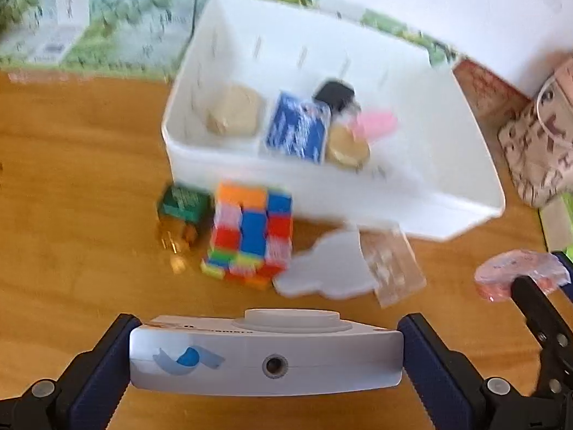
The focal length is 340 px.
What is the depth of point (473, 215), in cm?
26.7
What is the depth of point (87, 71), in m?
0.330
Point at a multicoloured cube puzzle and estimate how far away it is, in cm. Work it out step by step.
Location: (249, 245)
Edge pixels: (213, 228), (290, 243)
Apparent size = √((290 − 213)² + (243 − 228)²) = 78 px
Actual size ≈ 5.4 cm
Depth = focal length × actual size / apparent size = 340 × 5.4 / 78 = 23.5 cm
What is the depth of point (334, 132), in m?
0.340
